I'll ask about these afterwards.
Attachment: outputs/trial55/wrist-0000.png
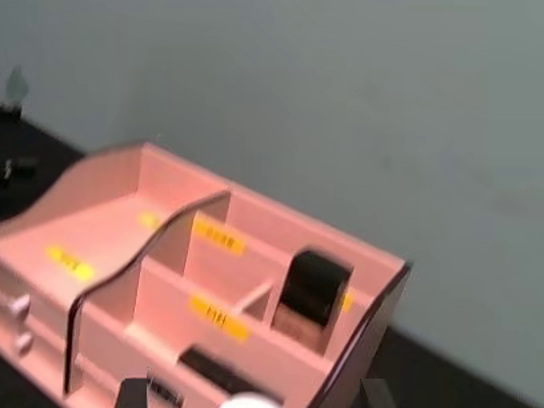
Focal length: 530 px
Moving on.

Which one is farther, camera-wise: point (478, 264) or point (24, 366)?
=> point (478, 264)
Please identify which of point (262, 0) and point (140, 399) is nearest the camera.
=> point (140, 399)
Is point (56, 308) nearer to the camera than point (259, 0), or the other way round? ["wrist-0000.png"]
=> point (56, 308)
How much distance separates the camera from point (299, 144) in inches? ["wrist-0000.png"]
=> around 24.1 inches
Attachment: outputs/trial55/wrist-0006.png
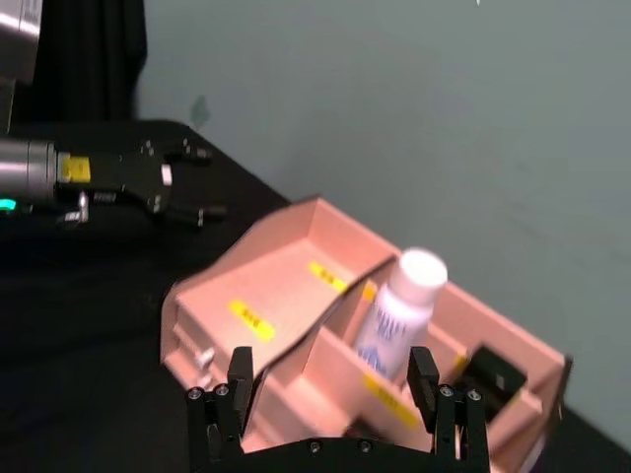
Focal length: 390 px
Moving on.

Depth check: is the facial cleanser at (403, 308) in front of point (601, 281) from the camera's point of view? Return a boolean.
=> true
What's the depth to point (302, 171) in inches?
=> around 26.1 inches
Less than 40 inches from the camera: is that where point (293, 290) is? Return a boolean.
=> true
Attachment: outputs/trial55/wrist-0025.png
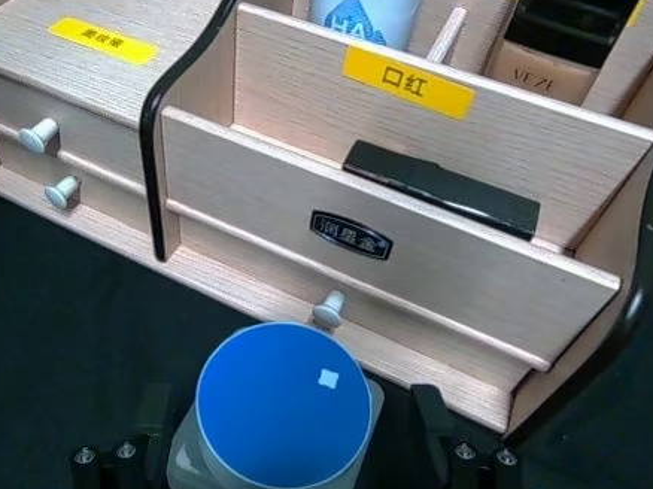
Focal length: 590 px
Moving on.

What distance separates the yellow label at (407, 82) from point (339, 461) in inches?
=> around 5.3 inches
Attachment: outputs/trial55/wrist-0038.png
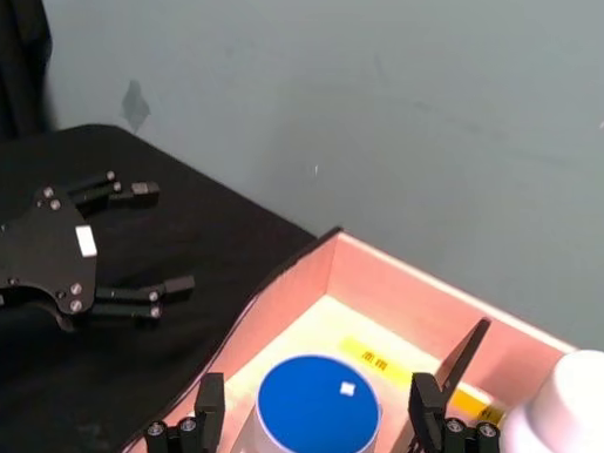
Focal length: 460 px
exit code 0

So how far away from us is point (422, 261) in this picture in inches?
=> around 19.0 inches
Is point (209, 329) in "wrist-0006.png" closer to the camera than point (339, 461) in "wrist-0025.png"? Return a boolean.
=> false
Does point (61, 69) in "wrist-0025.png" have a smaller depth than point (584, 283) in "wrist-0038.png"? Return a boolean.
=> true
